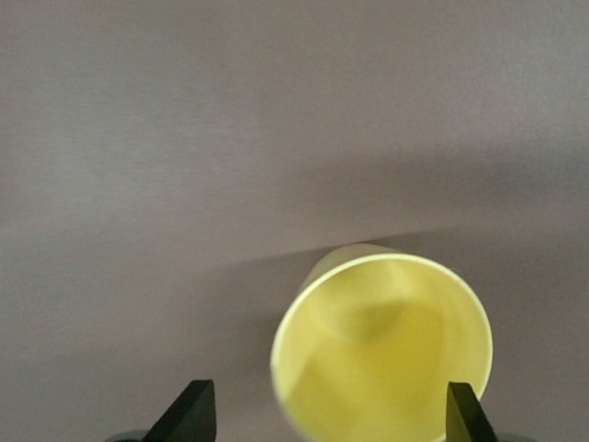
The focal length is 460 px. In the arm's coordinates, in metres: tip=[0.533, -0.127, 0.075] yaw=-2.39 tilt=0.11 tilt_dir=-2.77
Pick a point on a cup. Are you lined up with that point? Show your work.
Cup: pixel (383, 355)
Spot straight below the gripper: (329, 414)
Error right in the picture ≈ 0.028 m
Error up in the picture ≈ 0.000 m
Picture right, in the arm's axes = (cos(yaw), sin(yaw)) = (cos(-2.39), sin(-2.39)) = (-0.731, -0.683)
Picture up, in the arm's axes = (-sin(yaw), cos(yaw)) = (0.683, -0.731)
Move = error right × picture right + error up × picture up = 0.028 × (-0.731, -0.683) + 0.000 × (0.683, -0.731) = (-0.020, -0.019) m
Goal = tip + move = (0.533, -0.127) + (-0.020, -0.019) = (0.513, -0.146) m
Length of the move = √((-0.020)² + (-0.019)²) = 0.028 m
Lined up (within 0.02 m)? 0.028 ≥ 0.02, so no
